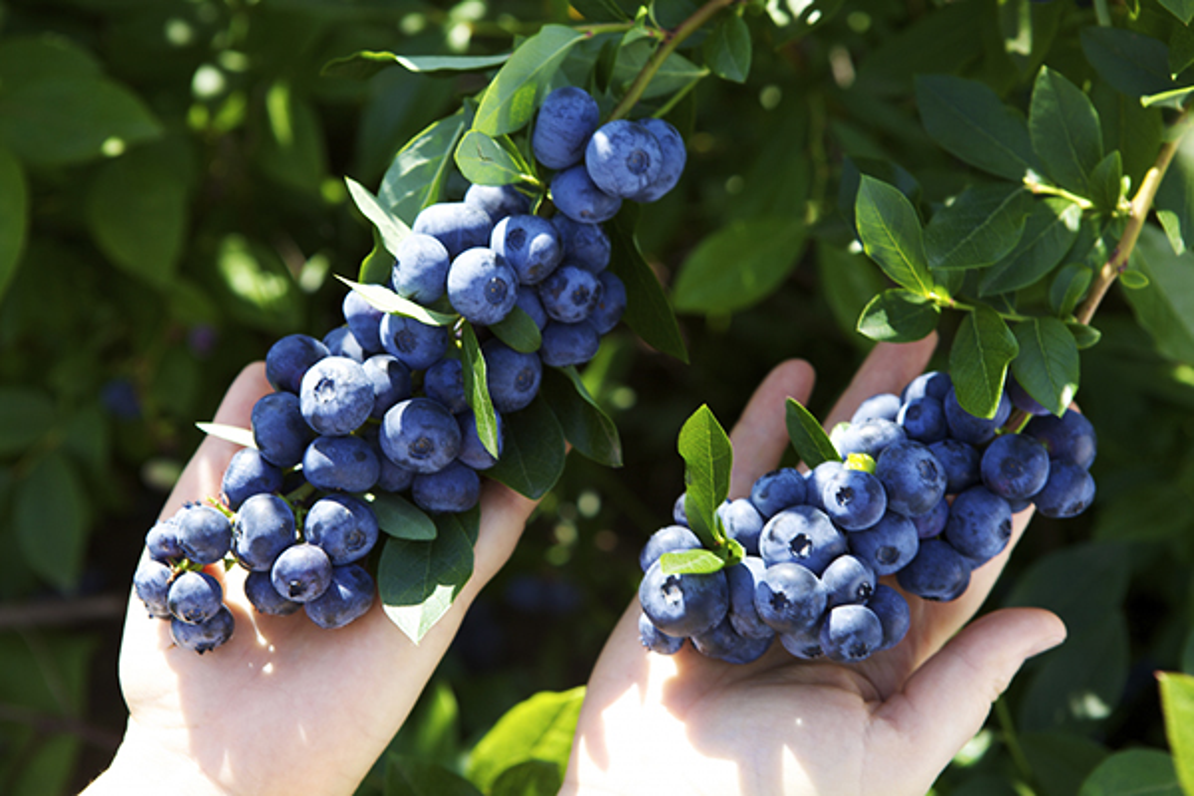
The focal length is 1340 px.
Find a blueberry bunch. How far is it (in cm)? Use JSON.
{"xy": [866, 528], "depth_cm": 26.7}
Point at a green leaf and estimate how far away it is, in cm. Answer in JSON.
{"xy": [408, 62], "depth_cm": 25.6}
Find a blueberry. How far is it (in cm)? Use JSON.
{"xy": [683, 601], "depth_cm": 26.1}
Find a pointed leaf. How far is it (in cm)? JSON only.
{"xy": [892, 235], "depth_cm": 25.9}
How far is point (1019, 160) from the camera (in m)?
0.283
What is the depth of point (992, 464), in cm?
27.2
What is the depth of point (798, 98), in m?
0.377
